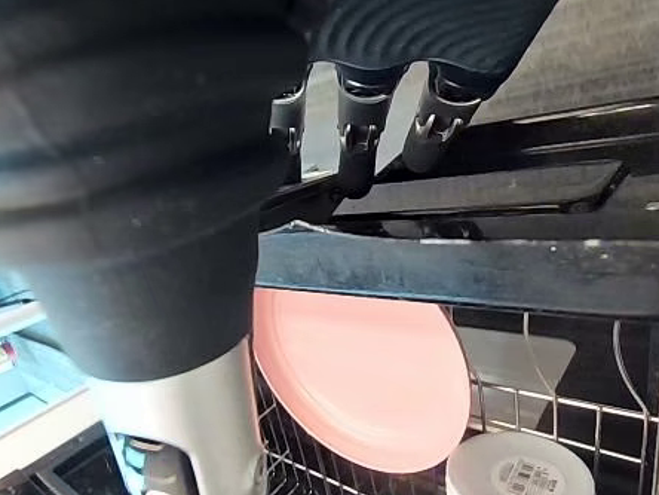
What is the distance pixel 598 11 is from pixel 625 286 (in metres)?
0.65

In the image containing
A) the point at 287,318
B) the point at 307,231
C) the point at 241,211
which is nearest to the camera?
the point at 241,211

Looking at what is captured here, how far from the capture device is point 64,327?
68mm

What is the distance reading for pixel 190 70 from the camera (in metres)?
0.05

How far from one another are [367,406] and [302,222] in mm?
269

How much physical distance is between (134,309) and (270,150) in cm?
3.3

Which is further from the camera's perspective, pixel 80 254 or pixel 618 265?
pixel 618 265

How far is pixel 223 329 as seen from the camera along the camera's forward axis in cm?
7.6

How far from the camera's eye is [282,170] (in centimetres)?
7.8

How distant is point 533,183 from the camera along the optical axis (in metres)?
0.14

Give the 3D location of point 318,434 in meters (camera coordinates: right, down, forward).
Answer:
(-0.009, 0.167, 0.386)

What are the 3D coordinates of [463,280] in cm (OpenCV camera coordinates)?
(3.3, 0.9, 11.6)

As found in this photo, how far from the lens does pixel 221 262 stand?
0.227 feet

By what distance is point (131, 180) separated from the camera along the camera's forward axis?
54mm

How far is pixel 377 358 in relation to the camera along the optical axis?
34.5cm

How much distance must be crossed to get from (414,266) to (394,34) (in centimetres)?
5.5

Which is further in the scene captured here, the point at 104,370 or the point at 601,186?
the point at 601,186

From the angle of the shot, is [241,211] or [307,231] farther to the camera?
[307,231]

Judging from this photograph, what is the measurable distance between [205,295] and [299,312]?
316 millimetres

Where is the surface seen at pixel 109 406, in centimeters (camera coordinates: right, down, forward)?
(-4.1, 3.0, 7.8)

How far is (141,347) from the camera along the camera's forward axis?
0.07 meters

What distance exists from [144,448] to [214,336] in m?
0.03

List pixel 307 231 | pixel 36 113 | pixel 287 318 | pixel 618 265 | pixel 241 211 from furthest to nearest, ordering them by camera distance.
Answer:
pixel 287 318 → pixel 307 231 → pixel 618 265 → pixel 241 211 → pixel 36 113
